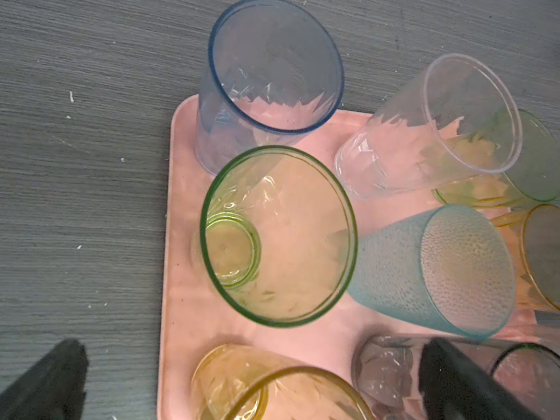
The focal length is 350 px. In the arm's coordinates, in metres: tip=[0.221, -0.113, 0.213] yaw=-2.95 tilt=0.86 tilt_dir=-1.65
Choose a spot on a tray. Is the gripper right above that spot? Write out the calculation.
Tray: pixel (201, 323)
Spot straight below the gripper: (171, 322)
Error right in the image ≈ 0.023 m
Error up in the image ≈ -0.001 m
Image right, in the arm's axes = (cos(yaw), sin(yaw)) = (cos(-2.95), sin(-2.95)) = (-0.982, -0.190)
Image up, in the arm's axes = (-sin(yaw), cos(yaw)) = (0.190, -0.982)
Move = error right × image right + error up × image up = 0.023 × (-0.982, -0.190) + (-0.001) × (0.190, -0.982) = (-0.023, -0.003) m
Target = tip + move = (0.221, -0.113) + (-0.023, -0.003) = (0.198, -0.116) m
Distance to move = √((-0.023)² + (-0.003)²) = 0.023 m
Lined up (within 0.02 m)? 0.023 ≥ 0.02, so no
